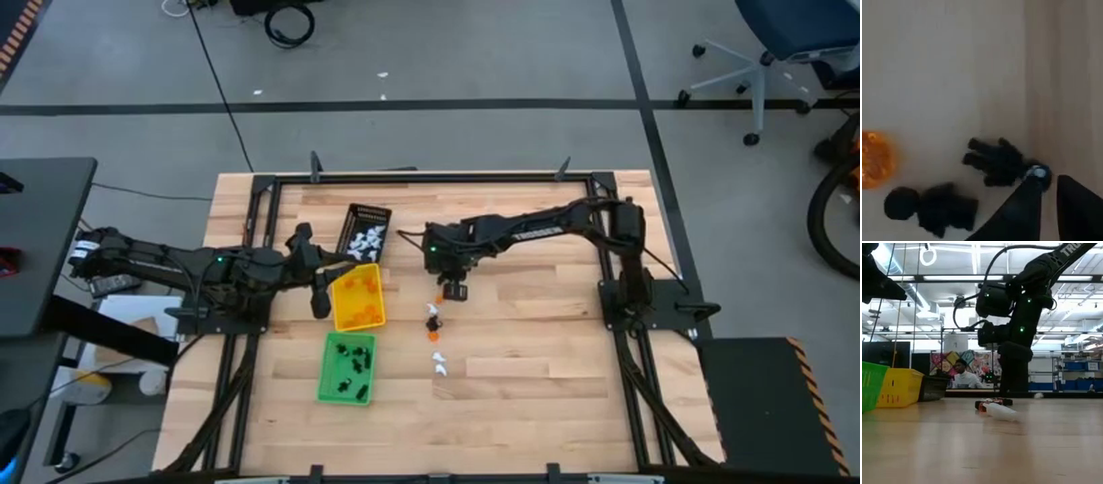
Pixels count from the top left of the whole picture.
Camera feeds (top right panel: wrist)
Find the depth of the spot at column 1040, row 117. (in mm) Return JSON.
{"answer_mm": 120}
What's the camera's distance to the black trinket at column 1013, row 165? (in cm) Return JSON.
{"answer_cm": 11.3}
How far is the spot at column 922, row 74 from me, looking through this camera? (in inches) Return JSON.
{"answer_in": 4.9}
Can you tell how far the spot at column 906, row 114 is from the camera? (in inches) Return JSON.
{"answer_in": 4.9}
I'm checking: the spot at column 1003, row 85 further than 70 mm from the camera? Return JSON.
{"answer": true}
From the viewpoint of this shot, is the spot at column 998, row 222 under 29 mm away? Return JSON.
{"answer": false}
